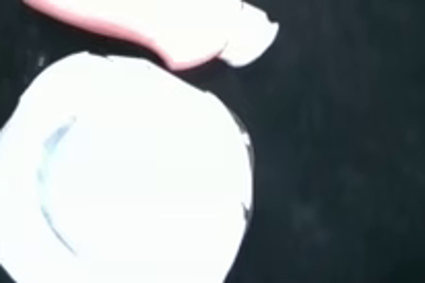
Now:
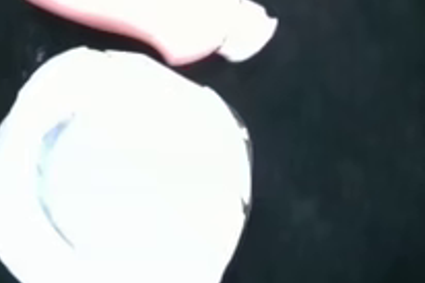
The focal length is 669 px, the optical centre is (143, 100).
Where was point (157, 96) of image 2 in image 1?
[159, 100]
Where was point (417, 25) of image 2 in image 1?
[418, 30]
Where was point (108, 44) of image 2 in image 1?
[109, 49]
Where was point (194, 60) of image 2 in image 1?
[196, 65]
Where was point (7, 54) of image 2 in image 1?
[8, 59]
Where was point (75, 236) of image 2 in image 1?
[76, 242]
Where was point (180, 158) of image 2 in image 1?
[181, 163]
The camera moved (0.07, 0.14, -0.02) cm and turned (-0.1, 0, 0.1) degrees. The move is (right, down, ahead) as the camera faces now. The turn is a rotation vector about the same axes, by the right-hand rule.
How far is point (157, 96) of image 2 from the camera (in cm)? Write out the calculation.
Match in image 1: (159, 100)
Lens distortion: small
Without the rotation = (159, 100) rotated by (0.1, 0, -0.1) degrees = (159, 99)
Disparity in y = 99 − 96 = 3 px, too small to triangulate
Estimated depth ≈ 25.9 cm
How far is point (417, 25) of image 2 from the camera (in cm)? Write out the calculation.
Match in image 1: (418, 30)
Lens distortion: small
Without the rotation = (418, 30) rotated by (0.1, 0, -0.1) degrees = (418, 28)
Disparity in y = 28 − 25 = 3 px, too small to triangulate
Estimated depth ≈ 36.2 cm
